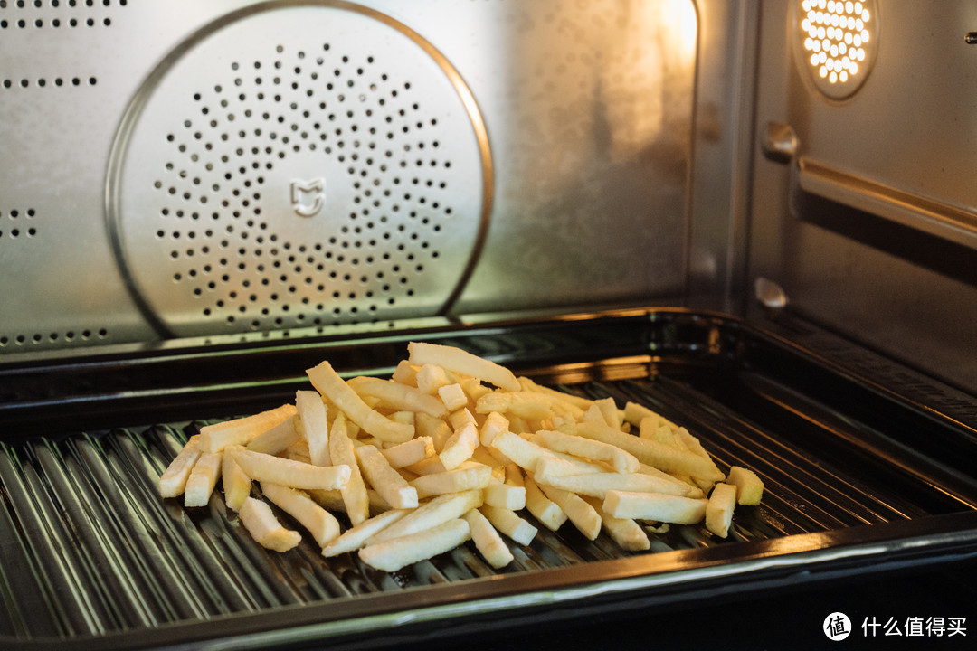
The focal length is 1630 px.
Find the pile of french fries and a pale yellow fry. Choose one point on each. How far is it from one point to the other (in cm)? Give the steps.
Pile of french fries: at (452, 464), depth ≈ 65.9 cm
Pale yellow fry: at (609, 483), depth ≈ 65.9 cm
Difference across the image ≈ 6.4 cm
Depth difference = 65.9 - 65.9 = 0.0 cm
Straight-line distance = √(difference across the image² + depth difference²) = √(6.4² + 0.0²) = 6.4 cm
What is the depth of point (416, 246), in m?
0.874
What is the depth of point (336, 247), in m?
0.861
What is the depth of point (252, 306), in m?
0.855
